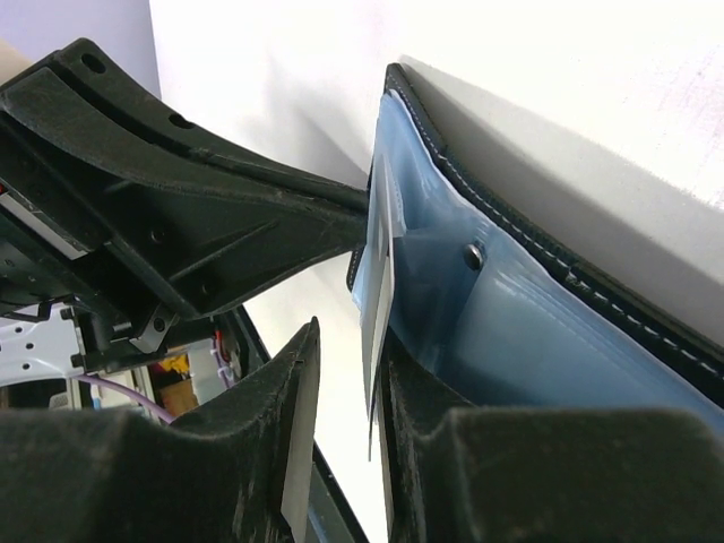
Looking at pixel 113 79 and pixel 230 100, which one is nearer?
pixel 113 79

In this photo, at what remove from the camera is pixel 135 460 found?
38 mm

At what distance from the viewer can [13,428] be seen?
33mm

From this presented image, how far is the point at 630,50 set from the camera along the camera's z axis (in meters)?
0.087

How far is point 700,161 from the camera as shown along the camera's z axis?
0.081m

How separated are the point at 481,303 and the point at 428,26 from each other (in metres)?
0.091

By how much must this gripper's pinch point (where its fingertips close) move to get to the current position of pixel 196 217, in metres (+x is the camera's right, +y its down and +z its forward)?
(-0.057, -0.041, 0.016)

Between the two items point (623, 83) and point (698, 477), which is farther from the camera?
point (623, 83)

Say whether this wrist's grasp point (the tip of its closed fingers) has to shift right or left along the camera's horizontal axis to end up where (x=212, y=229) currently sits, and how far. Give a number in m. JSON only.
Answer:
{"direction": "left", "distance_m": 0.052}

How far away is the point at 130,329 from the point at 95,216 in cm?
4.7

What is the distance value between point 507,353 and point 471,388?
0.045 ft

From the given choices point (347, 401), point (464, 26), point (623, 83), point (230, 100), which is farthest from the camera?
point (230, 100)

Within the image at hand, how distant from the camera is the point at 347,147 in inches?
7.53

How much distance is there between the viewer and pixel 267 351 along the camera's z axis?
0.379 metres

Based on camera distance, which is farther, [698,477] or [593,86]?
[593,86]

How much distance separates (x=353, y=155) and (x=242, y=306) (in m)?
0.290

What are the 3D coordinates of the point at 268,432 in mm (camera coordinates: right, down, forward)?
(-16, 26, 73)

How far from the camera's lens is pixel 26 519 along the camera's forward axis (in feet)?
0.097

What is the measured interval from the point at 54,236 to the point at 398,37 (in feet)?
0.436

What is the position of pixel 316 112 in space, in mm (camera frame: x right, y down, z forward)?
(-23, -76, 210)

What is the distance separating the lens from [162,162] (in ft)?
0.492

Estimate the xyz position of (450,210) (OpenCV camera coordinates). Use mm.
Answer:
(20, -15, 106)

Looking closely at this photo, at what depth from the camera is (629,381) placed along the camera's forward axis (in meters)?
0.073

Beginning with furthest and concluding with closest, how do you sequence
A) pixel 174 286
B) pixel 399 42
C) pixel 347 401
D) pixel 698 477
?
pixel 347 401
pixel 174 286
pixel 399 42
pixel 698 477

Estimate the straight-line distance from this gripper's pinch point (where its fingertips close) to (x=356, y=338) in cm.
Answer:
7.5

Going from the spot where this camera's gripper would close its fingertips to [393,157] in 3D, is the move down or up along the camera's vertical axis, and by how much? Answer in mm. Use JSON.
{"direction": "up", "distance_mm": 53}
